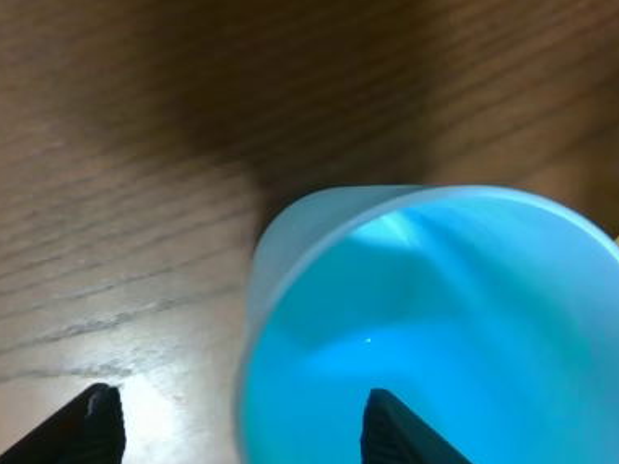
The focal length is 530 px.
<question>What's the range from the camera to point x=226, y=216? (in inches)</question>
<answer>The camera is 6.5 inches from point x=226, y=216.</answer>
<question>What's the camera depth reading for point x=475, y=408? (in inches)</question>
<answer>I'd say 5.7 inches.</answer>
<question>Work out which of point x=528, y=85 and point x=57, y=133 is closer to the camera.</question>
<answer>The closer one is point x=57, y=133.</answer>
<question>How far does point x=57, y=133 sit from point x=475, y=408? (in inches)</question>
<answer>Roughly 5.5 inches.</answer>
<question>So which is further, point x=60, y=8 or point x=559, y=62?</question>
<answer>It's point x=559, y=62.</answer>
